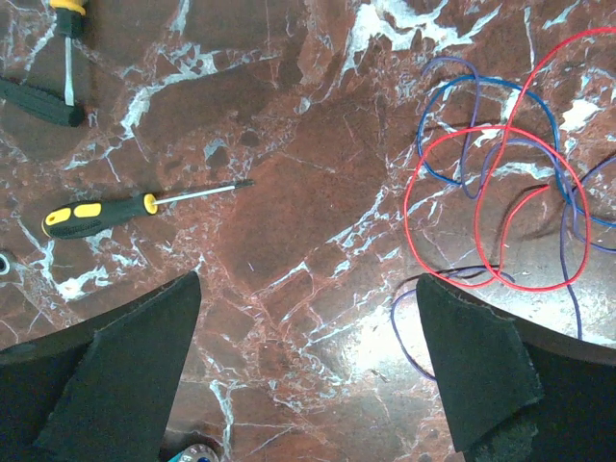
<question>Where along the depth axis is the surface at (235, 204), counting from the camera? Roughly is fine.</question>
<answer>27 cm</answer>
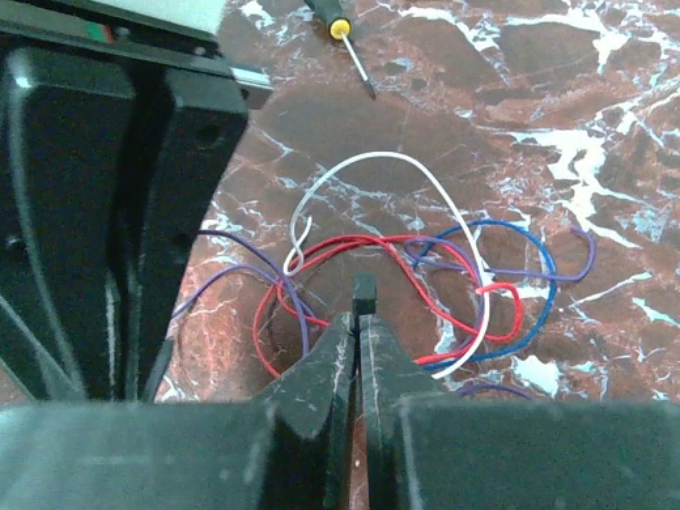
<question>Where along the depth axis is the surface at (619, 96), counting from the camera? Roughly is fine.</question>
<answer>28 cm</answer>
